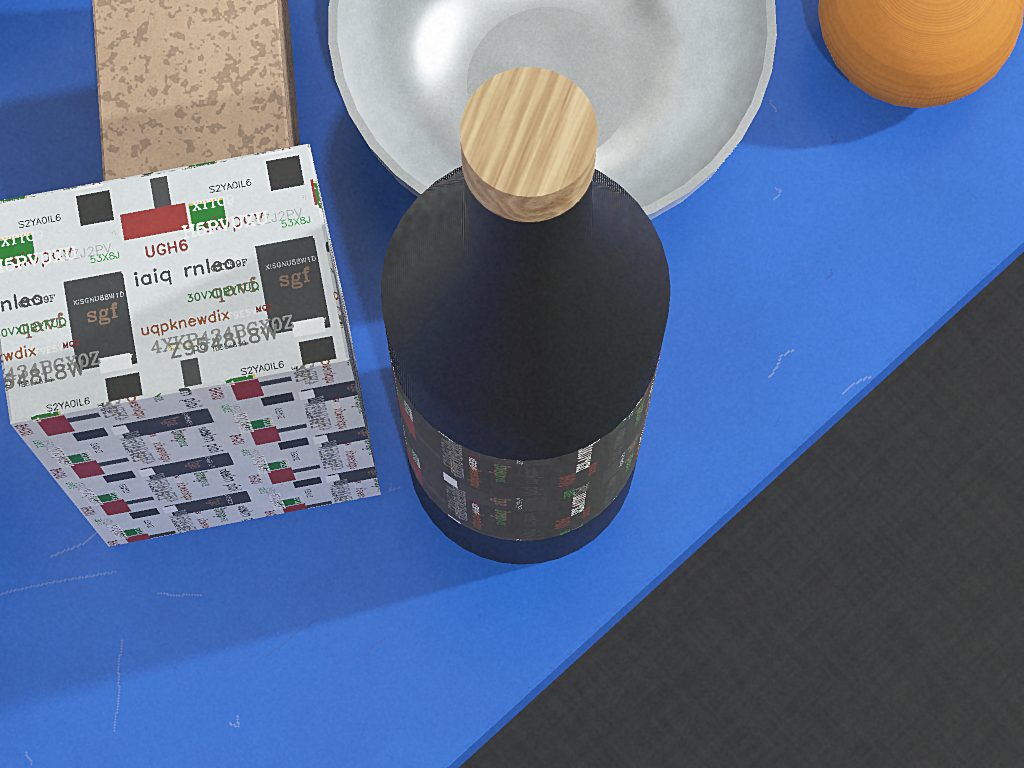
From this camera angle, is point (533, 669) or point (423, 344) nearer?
point (423, 344)

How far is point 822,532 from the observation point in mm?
1479

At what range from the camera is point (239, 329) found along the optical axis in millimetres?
664

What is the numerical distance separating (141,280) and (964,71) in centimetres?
29.9

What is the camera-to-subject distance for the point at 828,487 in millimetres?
1486

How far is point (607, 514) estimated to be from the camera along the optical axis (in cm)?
79.8

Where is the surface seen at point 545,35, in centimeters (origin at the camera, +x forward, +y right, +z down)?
(86.3, 1.2, -12.1)

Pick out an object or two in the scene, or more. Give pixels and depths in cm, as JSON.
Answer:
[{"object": "box", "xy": [184, 346], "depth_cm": 66.3}]

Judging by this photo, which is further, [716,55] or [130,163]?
[716,55]

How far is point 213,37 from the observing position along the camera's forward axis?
0.791 meters

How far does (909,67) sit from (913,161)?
0.051 metres

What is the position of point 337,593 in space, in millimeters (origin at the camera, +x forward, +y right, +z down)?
(816, -57, 69)

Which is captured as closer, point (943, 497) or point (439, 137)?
point (439, 137)

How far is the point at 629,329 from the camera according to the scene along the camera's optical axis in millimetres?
629

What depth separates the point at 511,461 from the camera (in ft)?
2.216

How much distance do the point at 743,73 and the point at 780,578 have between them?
0.687 m

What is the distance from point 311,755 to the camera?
80.2cm

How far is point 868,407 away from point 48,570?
776 mm
